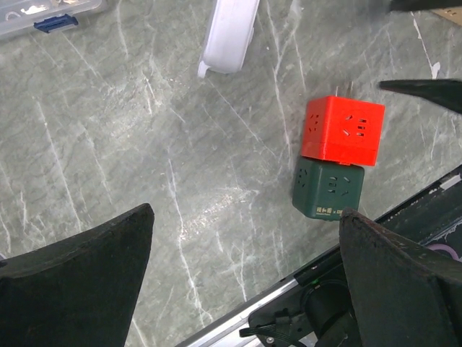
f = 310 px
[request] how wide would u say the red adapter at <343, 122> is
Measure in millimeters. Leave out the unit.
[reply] 74
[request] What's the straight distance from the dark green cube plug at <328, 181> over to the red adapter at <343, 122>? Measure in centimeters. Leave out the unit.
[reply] 5.7
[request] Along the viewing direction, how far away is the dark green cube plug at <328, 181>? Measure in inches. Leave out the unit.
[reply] 11.9
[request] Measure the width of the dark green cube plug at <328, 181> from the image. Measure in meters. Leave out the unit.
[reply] 0.067
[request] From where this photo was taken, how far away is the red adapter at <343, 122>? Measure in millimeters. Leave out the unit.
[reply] 286
